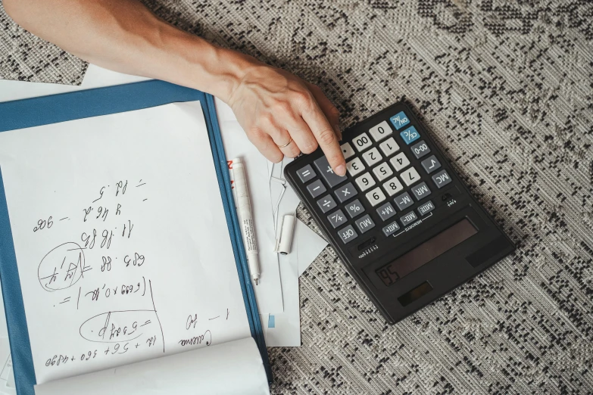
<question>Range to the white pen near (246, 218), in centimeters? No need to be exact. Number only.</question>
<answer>69</answer>
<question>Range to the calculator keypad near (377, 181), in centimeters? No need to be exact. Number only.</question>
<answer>68</answer>
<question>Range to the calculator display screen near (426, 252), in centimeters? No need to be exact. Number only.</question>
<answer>67</answer>
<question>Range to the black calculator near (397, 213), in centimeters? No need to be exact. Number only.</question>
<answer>67</answer>
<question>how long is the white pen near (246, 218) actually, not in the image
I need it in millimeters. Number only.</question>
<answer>135</answer>
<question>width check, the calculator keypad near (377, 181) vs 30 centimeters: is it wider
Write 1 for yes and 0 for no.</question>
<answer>0</answer>
